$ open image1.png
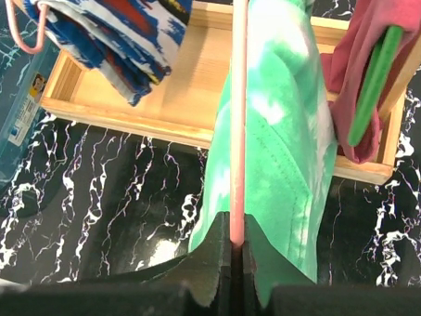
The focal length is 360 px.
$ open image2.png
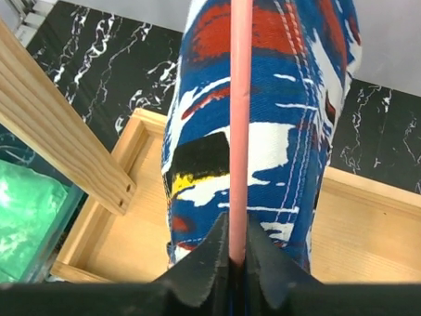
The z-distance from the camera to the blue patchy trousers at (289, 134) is 16 cm.
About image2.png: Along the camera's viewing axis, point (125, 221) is 49 cm out.
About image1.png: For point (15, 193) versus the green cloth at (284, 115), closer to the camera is the green cloth at (284, 115).
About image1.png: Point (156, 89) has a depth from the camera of 65 cm.
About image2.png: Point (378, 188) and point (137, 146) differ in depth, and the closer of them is point (378, 188).
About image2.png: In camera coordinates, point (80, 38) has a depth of 64 cm.
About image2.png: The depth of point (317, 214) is 47 cm.
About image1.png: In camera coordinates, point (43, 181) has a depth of 64 cm.
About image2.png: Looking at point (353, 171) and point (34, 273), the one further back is point (353, 171).
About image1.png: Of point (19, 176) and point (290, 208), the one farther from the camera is point (19, 176).
